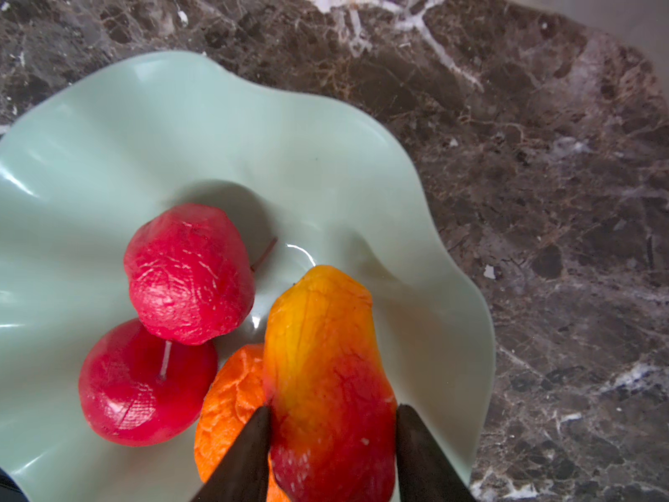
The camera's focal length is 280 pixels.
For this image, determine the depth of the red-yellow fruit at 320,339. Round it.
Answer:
roughly 9 cm
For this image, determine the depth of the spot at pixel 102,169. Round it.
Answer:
roughly 12 cm
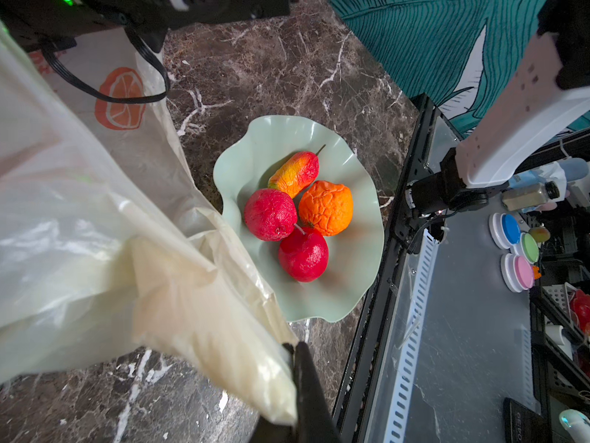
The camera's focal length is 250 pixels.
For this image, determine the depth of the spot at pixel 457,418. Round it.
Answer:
roughly 41 cm
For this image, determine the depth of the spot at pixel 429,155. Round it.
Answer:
roughly 55 cm
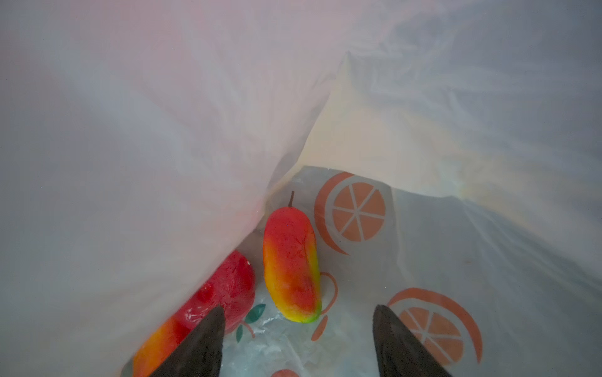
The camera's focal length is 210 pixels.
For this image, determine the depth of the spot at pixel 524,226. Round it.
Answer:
roughly 17 cm
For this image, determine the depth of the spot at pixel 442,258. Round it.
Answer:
roughly 18 cm
